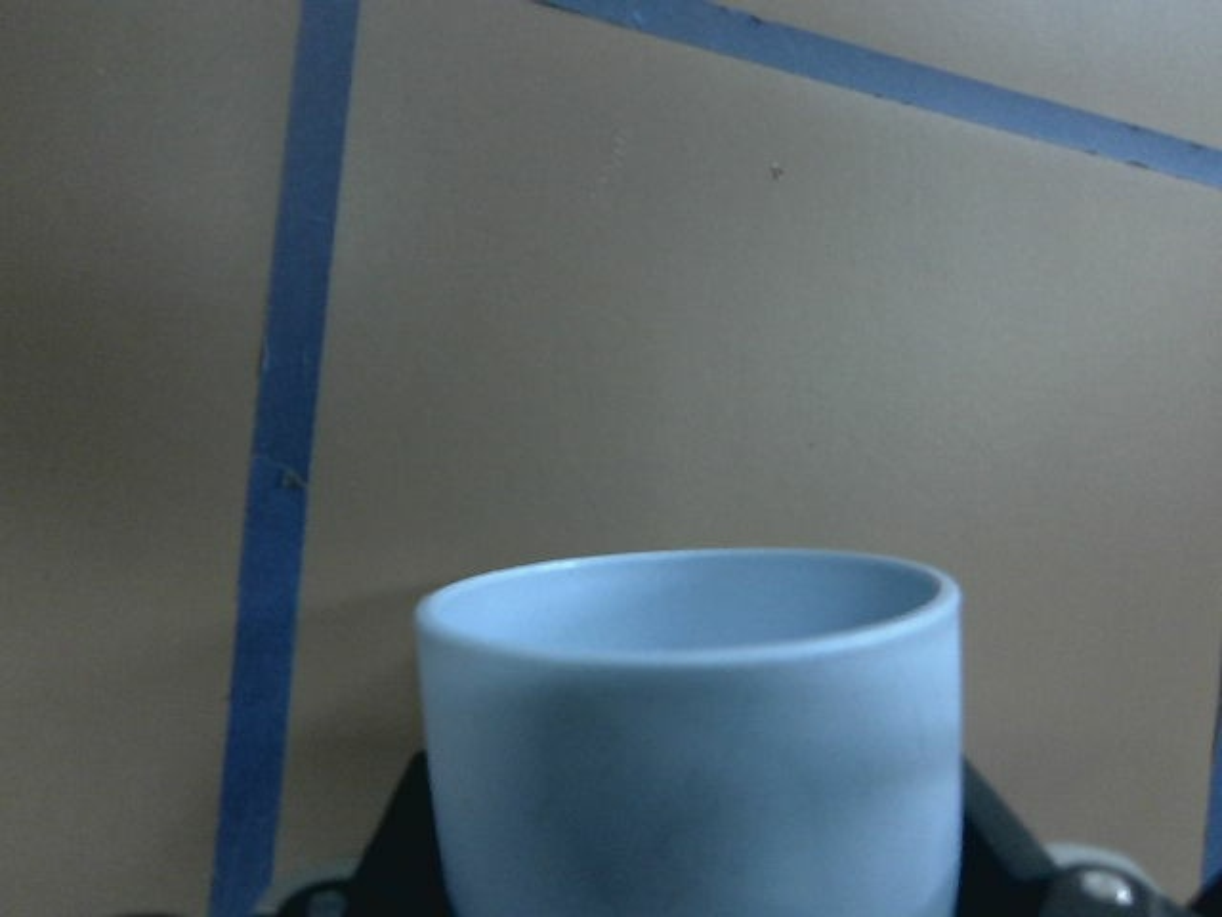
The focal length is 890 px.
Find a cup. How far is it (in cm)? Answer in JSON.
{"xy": [673, 734], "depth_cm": 10.7}
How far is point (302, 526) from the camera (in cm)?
15.4
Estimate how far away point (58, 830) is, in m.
0.142
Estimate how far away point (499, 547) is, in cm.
16.6
